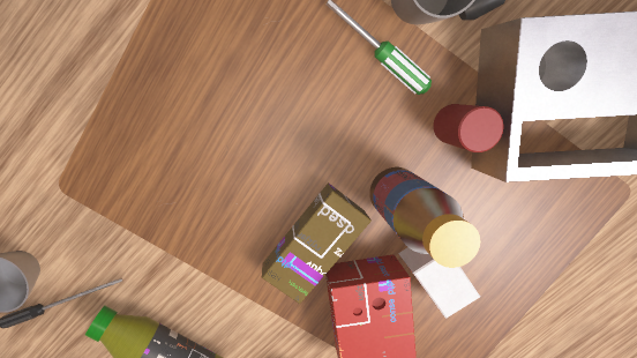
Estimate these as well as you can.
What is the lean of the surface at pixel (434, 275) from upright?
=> 90 deg
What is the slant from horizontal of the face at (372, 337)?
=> 0 deg
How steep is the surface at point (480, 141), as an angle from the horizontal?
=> 0 deg
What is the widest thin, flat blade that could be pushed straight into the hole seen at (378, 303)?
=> 1 cm
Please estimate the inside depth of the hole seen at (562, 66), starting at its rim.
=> 5 cm
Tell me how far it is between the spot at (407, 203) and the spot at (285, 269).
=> 12 cm
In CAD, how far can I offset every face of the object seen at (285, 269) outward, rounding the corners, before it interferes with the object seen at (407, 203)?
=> 1 cm
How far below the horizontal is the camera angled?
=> 77 deg
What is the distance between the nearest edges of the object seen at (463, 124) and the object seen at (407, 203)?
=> 4 cm
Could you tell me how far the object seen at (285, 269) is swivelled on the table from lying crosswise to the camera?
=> 51 deg
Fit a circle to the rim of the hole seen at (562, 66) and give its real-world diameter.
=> 3 cm
